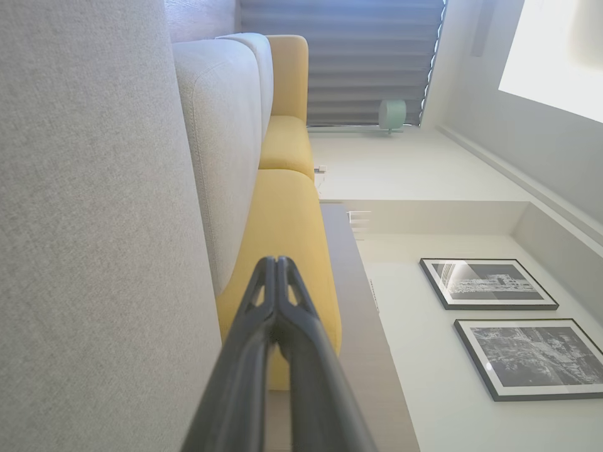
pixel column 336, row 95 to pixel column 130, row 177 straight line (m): 3.760
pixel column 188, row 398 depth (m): 0.347
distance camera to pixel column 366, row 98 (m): 3.688
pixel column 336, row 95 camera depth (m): 3.648
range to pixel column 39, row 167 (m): 0.144
